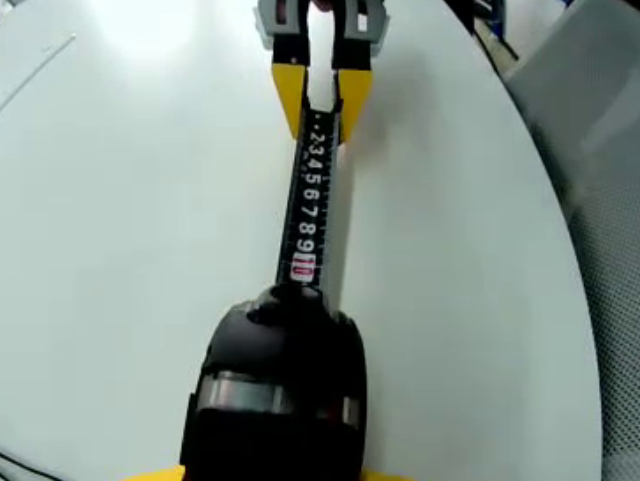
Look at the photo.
**Question:** Say which is more distant from the camera: the point at x=468, y=254 or the black case seen at x=272, y=429.
**Answer:** the point at x=468, y=254

**Question:** what is distance of the point at x=446, y=284 to the camera
Answer in inches. Roughly is fine. Don't use digits.
**Answer:** eight inches

**Question:** How far away does the point at x=498, y=284 sit from the point where this was shot (inches)? Roughly is fine. Don't use digits.
**Answer:** eight inches

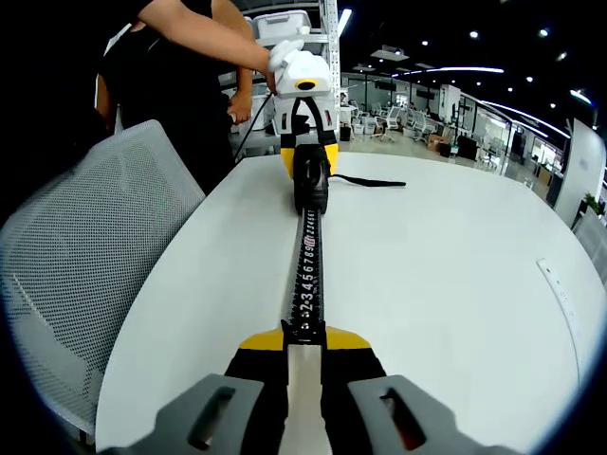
**Question:** Say which is more distant from the camera: the dark numbered blade seen at x=308, y=274 or the black tape measure case seen at x=310, y=176.
**Answer:** the black tape measure case

**Question:** what is distance of the point at x=293, y=104 to the camera
Answer in inches. Roughly is fine. Don't use digits.
**Answer:** ten inches

**Question:** How far away does the point at x=156, y=193 sit from the point where this was shot (inches)? Roughly is fine. Don't use digits.
**Answer:** ten inches

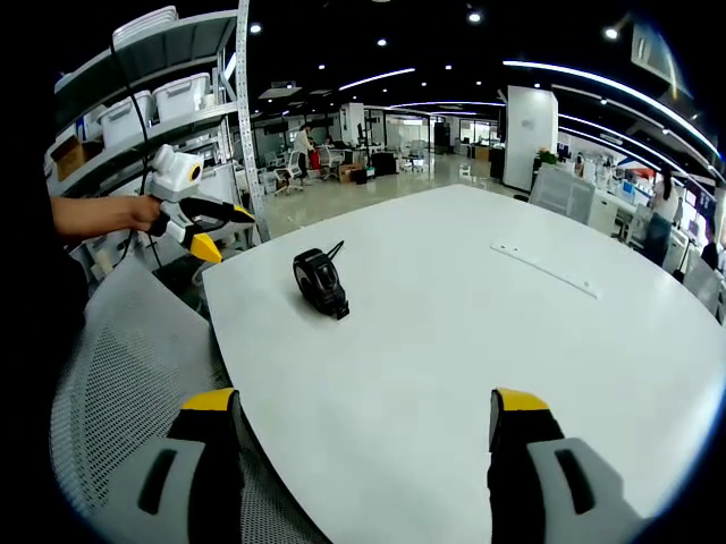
**Question:** Say which is more distant from the camera: the point at x=297, y=309 or the point at x=487, y=198.
**Answer:** the point at x=487, y=198

**Question:** what is distance of the point at x=245, y=254 to the camera
Answer in inches. Roughly is fine. Don't use digits.
**Answer:** twenty-three inches

**Question:** How far away does the point at x=323, y=113 sit from the point where this was shot (inches)? Roughly is fine. Don't use digits.
**Answer:** two hundred six inches

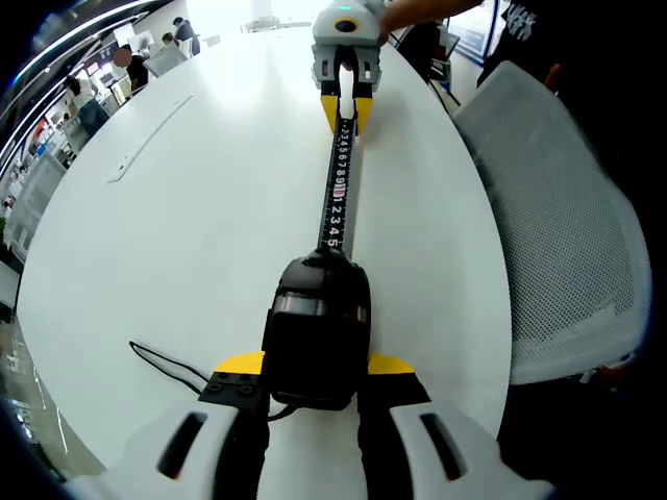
**Question:** Say which is more distant from the camera: the dark numbered blade seen at x=337, y=188 or the black tape measure case seen at x=317, y=329.
**Answer:** the dark numbered blade

**Question:** what is distance of the point at x=360, y=116 to the camera
Answer in inches. Roughly is fine. Don't use digits.
**Answer:** eight inches

**Question:** How far away does the point at x=181, y=370 sit from the point where this was shot (inches)? Roughly is fine. Don't use digits.
**Answer:** five inches

